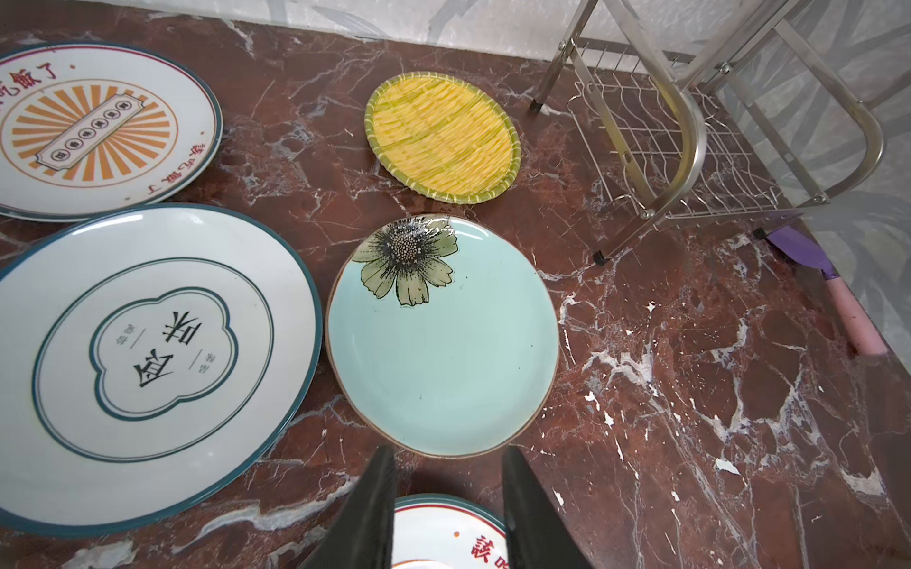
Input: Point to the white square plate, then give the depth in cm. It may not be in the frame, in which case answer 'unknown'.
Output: unknown
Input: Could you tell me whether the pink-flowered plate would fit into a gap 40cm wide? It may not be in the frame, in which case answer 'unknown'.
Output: unknown
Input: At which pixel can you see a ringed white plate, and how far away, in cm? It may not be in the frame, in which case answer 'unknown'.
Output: x=147, y=345, 22.1cm
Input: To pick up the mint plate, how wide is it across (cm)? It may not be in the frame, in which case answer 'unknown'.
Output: Approximately 19.6cm.
